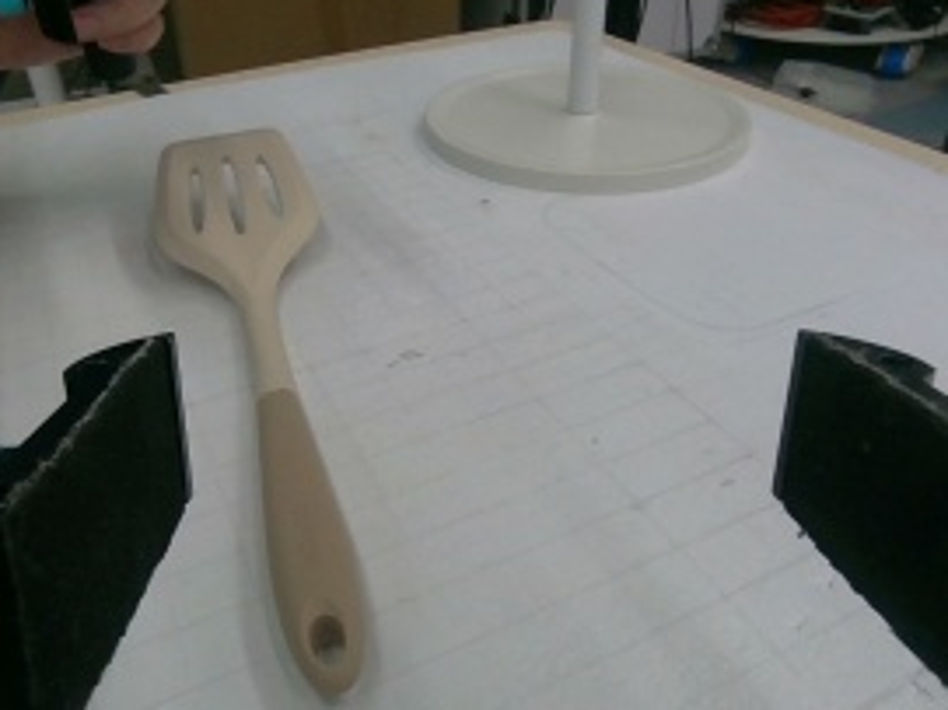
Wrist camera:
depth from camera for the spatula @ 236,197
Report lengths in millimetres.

The spatula @ 236,197 sits about 395mm away.

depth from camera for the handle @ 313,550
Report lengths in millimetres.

The handle @ 313,550 sits about 212mm away.

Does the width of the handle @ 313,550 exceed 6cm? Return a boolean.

false

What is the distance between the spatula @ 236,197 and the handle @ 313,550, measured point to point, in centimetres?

I'd say 23.4cm.

